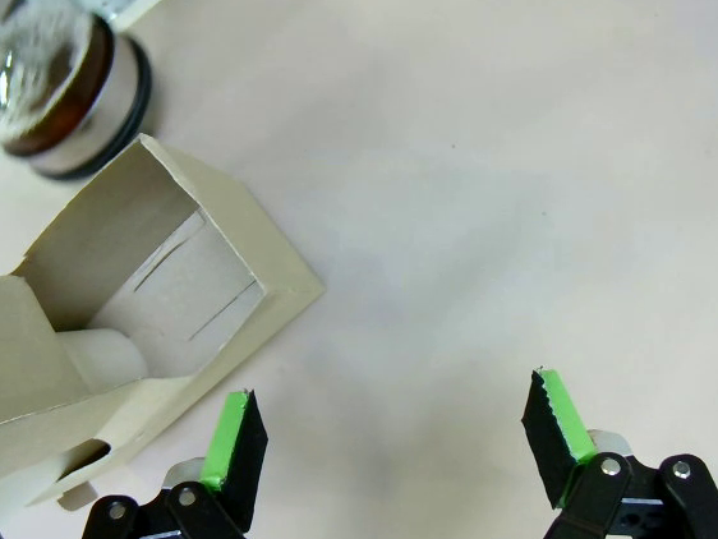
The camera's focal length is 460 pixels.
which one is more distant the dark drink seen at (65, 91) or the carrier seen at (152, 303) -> the carrier
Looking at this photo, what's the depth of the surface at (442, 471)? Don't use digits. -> nine inches
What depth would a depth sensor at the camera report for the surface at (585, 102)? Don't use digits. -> nine inches
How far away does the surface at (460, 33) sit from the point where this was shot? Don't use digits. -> ten inches
